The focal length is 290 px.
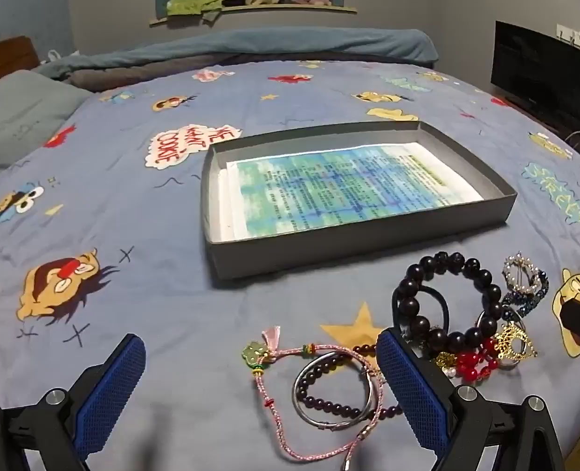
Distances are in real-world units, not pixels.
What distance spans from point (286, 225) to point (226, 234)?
53mm

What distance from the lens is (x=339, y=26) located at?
1902mm

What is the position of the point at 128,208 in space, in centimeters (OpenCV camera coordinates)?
(-18.0, -3.3, 28.6)

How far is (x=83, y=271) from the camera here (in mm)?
209

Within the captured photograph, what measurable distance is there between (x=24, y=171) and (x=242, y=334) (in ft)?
1.887

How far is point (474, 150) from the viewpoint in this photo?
38.1 centimetres

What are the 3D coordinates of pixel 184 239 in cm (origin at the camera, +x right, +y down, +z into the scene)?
(-9.3, 0.3, 24.3)

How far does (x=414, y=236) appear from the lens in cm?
21.7

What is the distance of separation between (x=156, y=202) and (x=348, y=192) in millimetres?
206

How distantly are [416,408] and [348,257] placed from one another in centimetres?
15.0

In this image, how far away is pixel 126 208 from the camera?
0.939 feet

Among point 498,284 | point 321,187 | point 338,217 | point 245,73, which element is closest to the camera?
point 498,284

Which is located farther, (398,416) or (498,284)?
(498,284)

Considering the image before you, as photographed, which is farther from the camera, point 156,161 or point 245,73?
point 245,73

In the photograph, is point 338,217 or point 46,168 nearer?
point 338,217

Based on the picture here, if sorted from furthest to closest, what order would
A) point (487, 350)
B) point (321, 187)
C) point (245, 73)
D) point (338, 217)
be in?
1. point (245, 73)
2. point (321, 187)
3. point (338, 217)
4. point (487, 350)

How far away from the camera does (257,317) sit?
0.595 feet

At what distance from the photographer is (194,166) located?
0.346m

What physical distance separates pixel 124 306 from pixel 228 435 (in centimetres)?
11.9

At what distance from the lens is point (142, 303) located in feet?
0.607

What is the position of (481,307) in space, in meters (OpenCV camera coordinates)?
(0.146, 0.050, 0.177)

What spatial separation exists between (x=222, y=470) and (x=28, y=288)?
244 millimetres

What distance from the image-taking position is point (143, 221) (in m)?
0.267
